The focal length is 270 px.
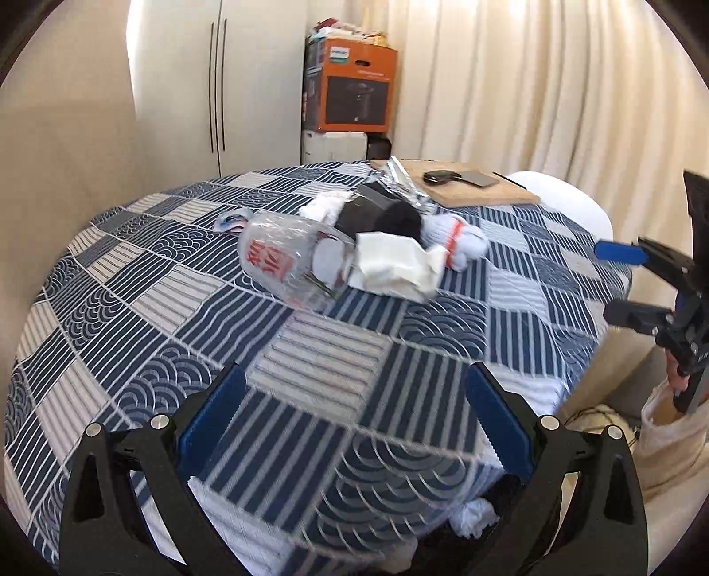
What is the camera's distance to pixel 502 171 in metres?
0.926

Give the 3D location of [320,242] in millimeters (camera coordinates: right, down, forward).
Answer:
(-24, -33, 192)

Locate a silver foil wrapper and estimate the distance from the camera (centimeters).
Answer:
[403, 182], 28.5 centimeters

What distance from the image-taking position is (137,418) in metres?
0.118

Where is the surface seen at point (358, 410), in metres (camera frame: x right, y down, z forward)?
(0.002, 0.071, 0.149)

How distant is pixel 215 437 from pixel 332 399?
8.7cm

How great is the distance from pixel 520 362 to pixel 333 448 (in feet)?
0.502

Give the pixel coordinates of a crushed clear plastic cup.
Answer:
(288,262)

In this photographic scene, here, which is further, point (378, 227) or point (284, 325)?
point (378, 227)

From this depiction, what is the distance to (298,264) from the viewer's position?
7.14 inches

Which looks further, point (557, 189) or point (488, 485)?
point (557, 189)

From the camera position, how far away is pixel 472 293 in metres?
0.243

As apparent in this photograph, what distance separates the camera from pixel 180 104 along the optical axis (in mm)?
948

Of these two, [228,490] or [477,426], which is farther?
[477,426]

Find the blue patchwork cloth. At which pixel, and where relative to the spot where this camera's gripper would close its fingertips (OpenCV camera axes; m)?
[310,368], offset (-0.028, 0.017, 0.039)

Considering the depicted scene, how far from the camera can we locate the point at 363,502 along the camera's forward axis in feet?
0.345

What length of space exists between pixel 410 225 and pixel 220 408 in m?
0.226

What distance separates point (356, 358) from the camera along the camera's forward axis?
0.179 metres

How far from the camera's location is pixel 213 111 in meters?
1.070

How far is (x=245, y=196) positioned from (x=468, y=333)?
376 mm
